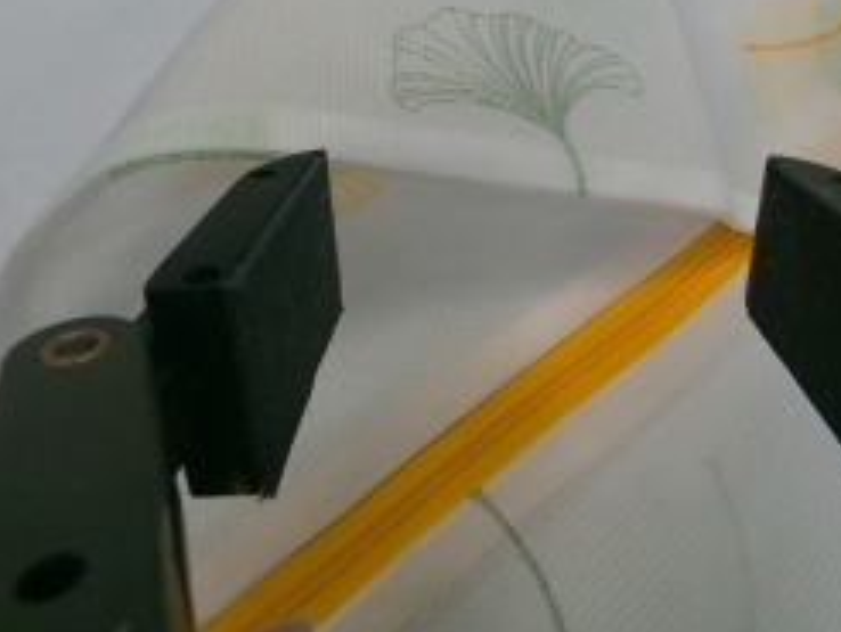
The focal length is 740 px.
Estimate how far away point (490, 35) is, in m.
0.152
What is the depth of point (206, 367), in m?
0.075
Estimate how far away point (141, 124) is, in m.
0.126
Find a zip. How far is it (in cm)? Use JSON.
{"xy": [305, 589], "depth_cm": 12.3}
